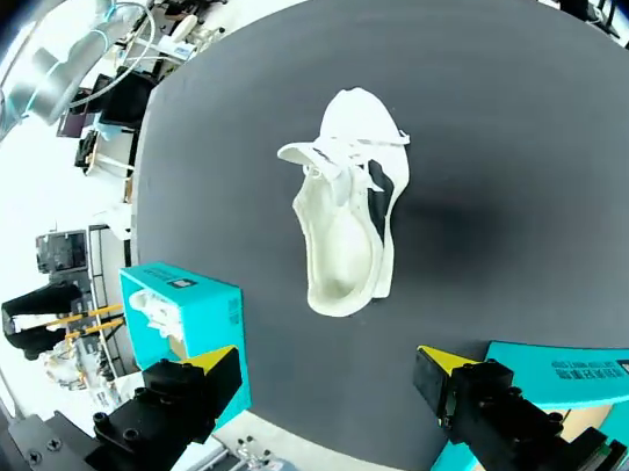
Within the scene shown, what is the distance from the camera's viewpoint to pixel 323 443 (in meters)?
0.375

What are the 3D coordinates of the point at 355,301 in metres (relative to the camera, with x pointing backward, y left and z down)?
(-0.241, -0.042, 0.067)

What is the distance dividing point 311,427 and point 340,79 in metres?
0.643

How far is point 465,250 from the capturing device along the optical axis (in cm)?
26.3

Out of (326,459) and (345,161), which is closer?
(345,161)

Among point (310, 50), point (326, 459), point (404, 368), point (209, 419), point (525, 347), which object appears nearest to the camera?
point (209, 419)

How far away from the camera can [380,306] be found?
1.047ft

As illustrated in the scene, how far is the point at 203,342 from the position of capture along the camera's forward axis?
1.170ft

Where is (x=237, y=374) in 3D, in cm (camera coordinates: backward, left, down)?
(-9.6, 3.7, 6.3)

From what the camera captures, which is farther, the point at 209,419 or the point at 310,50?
the point at 310,50

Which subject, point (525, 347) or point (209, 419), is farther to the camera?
point (525, 347)

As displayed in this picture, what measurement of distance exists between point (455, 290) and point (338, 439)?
368 mm

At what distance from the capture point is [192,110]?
529 mm

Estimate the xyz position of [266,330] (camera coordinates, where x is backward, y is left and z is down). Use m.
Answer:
(-0.419, 0.090, 0.171)

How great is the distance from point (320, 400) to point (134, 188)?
0.913 metres

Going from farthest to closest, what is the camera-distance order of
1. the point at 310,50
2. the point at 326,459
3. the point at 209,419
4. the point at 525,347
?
the point at 326,459 → the point at 310,50 → the point at 525,347 → the point at 209,419

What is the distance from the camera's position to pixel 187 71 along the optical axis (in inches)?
22.30

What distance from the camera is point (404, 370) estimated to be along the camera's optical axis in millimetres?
300

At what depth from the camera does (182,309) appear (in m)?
0.326

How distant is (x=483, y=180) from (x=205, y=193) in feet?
1.653

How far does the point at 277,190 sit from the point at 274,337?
256mm

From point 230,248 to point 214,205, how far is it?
0.328 ft

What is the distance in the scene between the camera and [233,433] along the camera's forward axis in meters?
1.787
